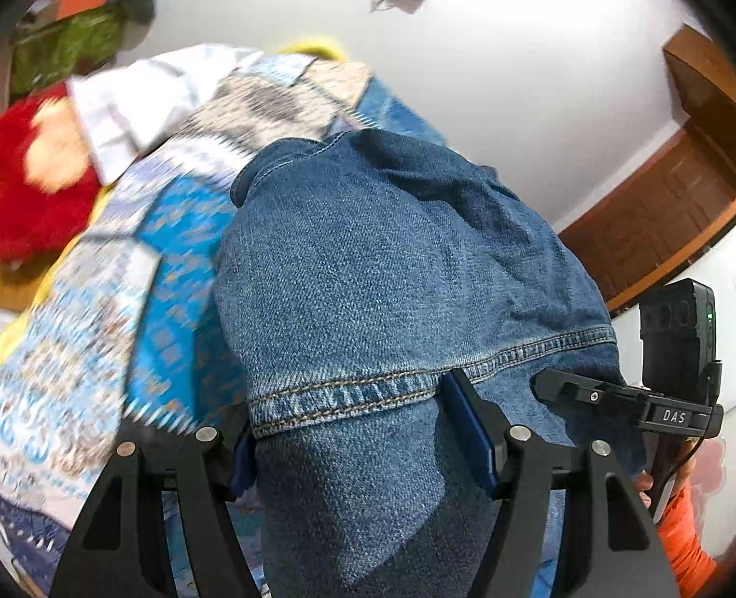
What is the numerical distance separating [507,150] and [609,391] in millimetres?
1842

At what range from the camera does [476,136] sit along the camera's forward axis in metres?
1.436

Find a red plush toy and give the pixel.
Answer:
(25, 181)

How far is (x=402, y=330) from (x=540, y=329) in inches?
3.99

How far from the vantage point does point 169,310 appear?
20.8 centimetres

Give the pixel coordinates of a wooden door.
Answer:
(676, 205)

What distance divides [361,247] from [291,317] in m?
0.040

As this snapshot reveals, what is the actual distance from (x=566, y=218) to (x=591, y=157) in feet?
2.097

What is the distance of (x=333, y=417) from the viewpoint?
0.084 m

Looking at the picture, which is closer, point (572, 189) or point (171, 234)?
point (171, 234)

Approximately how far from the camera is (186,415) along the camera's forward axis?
18.4 cm

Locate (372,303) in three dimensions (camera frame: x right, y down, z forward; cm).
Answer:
(0.2, 0.2, 10.7)

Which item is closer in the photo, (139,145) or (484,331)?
(484,331)

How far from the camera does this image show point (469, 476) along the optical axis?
0.086m

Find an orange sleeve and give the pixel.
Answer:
(686, 534)

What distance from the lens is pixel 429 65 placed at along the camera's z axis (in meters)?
1.070

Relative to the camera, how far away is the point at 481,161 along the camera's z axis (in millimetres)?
1597

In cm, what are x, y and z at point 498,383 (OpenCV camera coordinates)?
(6.1, 4.0, 12.6)

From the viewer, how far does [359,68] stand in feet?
1.789

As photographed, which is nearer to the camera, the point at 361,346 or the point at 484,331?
the point at 361,346

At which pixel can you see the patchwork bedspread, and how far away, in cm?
(121, 326), 16.7 cm
